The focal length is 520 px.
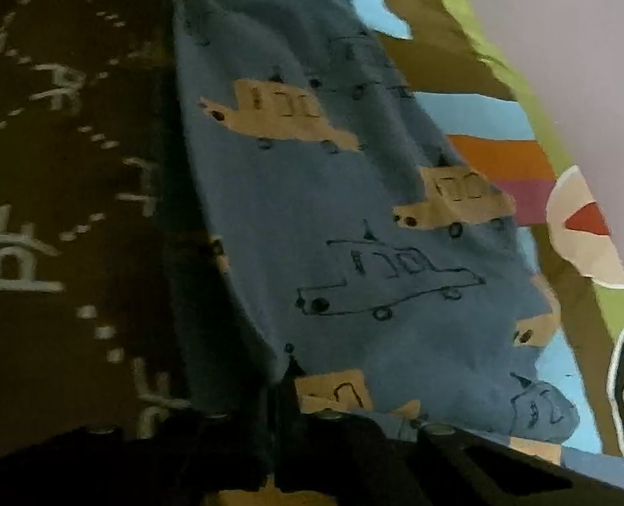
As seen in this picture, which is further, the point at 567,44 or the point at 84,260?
the point at 567,44

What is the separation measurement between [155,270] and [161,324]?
24 mm

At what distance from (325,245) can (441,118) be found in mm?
188

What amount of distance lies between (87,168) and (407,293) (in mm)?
150

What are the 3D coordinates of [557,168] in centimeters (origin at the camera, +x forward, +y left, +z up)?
(40.1, -20.8, 7.2)

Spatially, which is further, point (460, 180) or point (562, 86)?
point (562, 86)

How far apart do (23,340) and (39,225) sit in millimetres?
51

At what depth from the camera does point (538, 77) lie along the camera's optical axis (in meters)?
0.503

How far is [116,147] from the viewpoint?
0.719 ft

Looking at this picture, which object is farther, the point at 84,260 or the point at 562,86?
the point at 562,86

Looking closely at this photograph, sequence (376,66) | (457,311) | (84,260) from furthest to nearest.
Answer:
(376,66)
(457,311)
(84,260)

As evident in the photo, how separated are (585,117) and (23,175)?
0.499 meters

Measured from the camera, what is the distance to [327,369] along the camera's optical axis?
0.176 meters

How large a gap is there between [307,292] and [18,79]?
0.168 meters

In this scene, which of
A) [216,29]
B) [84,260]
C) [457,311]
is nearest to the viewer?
[84,260]

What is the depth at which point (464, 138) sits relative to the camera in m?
0.364

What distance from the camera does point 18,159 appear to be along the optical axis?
0.188m

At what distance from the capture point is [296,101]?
0.905ft

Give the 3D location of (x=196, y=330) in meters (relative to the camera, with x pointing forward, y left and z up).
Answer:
(0.186, 0.042, -0.028)

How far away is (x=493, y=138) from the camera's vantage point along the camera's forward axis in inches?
15.01

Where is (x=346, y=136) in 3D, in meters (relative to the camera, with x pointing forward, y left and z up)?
(0.280, -0.019, 0.064)

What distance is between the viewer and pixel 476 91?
1.325 feet

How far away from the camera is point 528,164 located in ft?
1.258
